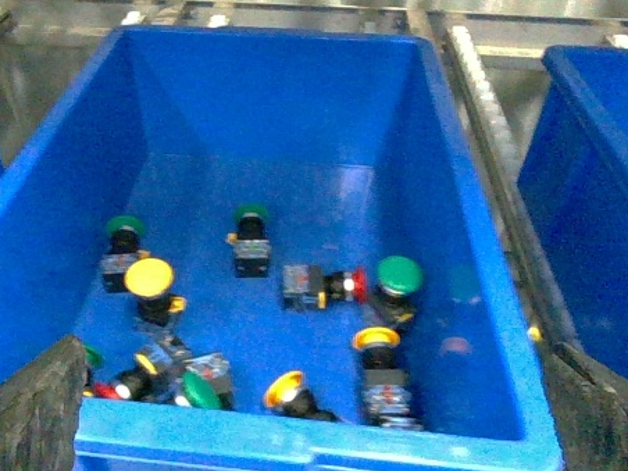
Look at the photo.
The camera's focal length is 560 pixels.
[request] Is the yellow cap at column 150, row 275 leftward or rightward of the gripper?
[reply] left
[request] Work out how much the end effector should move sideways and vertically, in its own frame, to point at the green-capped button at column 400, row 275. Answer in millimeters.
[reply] 115 millimeters right; 200 millimeters down
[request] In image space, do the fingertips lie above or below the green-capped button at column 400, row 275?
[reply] below
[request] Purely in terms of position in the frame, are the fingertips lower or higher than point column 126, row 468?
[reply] higher
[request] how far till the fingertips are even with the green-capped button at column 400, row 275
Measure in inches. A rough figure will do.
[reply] 13 inches
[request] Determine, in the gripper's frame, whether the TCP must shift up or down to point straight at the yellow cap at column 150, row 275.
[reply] down
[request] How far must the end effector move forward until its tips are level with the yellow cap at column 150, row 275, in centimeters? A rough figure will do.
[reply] 33 centimeters
